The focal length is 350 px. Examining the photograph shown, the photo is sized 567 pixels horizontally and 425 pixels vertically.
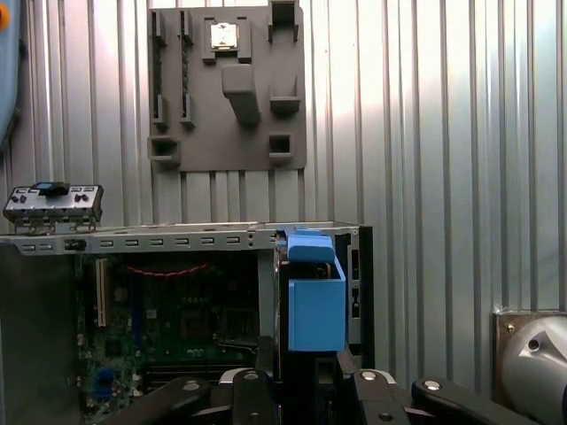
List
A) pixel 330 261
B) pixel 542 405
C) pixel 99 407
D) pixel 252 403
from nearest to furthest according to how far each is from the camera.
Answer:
pixel 252 403 → pixel 330 261 → pixel 542 405 → pixel 99 407

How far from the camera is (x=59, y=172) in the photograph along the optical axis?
47.6cm

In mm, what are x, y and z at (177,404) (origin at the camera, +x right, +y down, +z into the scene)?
(-29, 50, 93)

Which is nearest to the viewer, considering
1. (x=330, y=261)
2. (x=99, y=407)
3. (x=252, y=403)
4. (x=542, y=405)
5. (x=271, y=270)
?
(x=252, y=403)

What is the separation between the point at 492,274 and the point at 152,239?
17.43 inches

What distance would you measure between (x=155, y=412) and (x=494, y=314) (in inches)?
20.13

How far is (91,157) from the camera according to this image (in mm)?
476

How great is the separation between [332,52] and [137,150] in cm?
29.8

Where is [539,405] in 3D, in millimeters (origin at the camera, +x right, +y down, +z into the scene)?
(313, 231, 425)

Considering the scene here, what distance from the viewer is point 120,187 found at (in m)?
0.477

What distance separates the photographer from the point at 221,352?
45.9 centimetres

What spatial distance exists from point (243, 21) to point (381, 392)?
47.9 centimetres

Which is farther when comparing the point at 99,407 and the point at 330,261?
the point at 99,407

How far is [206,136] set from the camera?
18.46 inches

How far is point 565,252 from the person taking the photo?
0.480 m

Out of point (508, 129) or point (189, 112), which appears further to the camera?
point (508, 129)

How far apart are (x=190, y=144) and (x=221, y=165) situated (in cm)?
5.0

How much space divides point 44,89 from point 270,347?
0.516 meters

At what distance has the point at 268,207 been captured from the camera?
477 millimetres

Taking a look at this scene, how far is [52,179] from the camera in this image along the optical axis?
0.476m

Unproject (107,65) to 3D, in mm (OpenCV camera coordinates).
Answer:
(-240, -208, 473)

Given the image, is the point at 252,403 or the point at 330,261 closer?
the point at 252,403

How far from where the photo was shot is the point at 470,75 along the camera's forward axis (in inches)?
18.76
